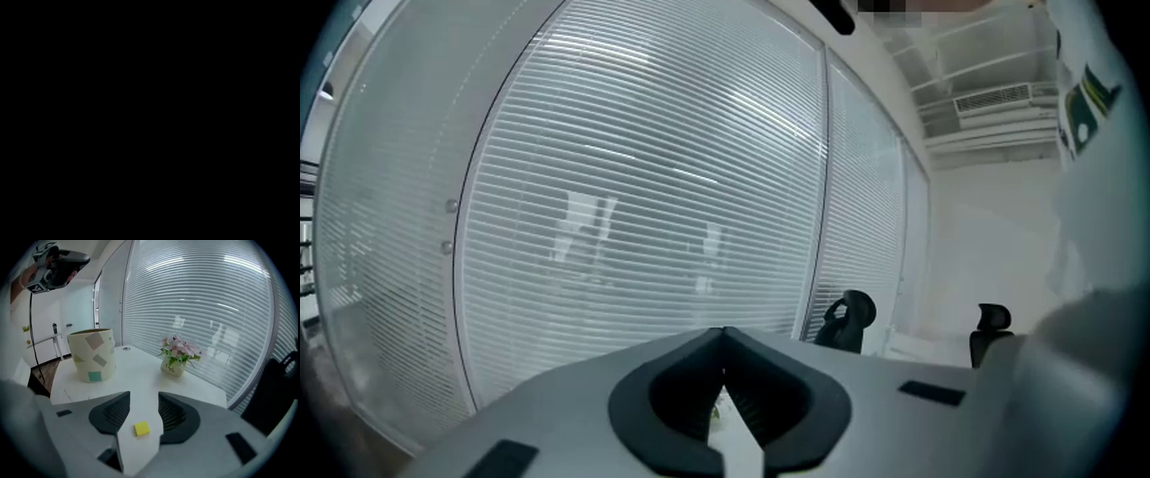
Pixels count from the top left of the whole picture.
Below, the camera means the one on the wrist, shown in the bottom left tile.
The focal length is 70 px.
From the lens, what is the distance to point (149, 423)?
14.2cm

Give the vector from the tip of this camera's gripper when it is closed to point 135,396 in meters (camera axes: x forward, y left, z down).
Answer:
(0.106, 0.032, 0.073)

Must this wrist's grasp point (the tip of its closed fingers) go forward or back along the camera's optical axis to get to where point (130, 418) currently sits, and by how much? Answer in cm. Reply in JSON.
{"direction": "forward", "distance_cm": 4.2}

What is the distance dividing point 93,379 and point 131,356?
26.8cm

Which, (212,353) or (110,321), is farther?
(110,321)

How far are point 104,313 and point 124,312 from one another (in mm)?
658

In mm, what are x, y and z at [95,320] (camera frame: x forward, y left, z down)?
(1774, 1665, -1205)

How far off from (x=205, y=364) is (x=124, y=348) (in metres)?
0.57

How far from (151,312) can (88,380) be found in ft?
1.71

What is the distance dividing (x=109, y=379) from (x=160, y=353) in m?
0.36

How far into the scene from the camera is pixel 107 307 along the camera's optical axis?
83.8 cm

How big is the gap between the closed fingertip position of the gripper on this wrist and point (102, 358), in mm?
194

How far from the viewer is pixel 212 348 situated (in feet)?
0.87

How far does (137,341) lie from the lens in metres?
0.62

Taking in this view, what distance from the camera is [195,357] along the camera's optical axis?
260 millimetres

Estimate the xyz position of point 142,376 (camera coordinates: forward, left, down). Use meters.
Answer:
(0.307, 0.022, 0.078)

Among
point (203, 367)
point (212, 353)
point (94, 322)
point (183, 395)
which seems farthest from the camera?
point (94, 322)

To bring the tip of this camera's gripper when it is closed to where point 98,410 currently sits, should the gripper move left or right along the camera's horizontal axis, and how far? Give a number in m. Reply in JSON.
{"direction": "left", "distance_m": 0.032}

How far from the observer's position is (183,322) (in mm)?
330

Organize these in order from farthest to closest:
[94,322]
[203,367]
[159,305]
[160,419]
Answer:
[94,322]
[159,305]
[203,367]
[160,419]

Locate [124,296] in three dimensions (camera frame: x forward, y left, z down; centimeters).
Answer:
(54.8, 23.0, -62.0)

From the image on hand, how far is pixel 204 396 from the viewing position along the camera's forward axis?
0.713ft

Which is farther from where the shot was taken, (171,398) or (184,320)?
(184,320)

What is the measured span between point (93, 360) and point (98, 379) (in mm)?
83

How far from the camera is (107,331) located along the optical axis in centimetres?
20.8

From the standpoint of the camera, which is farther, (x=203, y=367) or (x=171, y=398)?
(x=203, y=367)

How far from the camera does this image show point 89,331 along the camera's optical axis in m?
0.26
